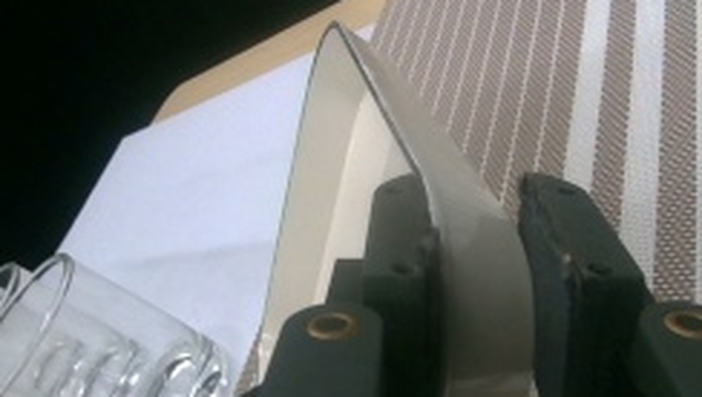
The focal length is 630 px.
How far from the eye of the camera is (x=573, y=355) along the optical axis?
0.07 m

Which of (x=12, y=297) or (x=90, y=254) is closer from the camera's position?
(x=12, y=297)

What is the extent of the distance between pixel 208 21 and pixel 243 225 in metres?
1.31

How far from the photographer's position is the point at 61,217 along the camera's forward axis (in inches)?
52.78

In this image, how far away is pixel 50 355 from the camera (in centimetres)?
23.9

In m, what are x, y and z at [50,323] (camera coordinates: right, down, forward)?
(-0.108, 0.045, 0.240)

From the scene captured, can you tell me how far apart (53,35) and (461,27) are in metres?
1.26

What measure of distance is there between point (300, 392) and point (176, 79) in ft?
5.07

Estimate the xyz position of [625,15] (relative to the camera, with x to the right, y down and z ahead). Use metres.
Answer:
(0.107, -0.071, 0.230)

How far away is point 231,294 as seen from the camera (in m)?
0.34

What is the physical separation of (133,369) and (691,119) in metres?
0.23

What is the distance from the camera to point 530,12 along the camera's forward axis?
277 millimetres

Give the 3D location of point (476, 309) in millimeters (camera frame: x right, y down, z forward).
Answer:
(16, 14, 81)

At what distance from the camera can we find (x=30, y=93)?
4.321 feet

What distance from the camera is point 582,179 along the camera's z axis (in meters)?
0.20

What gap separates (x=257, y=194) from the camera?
14.97 inches

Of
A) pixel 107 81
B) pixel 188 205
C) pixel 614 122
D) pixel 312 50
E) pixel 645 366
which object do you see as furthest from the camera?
pixel 107 81

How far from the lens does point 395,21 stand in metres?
0.38

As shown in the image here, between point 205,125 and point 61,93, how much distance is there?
97.5 cm

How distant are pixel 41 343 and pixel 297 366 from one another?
0.677 ft

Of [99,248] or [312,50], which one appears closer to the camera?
[312,50]

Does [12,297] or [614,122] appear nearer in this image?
[614,122]

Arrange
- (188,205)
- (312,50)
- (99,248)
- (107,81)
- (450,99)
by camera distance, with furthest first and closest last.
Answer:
(107,81), (99,248), (312,50), (188,205), (450,99)
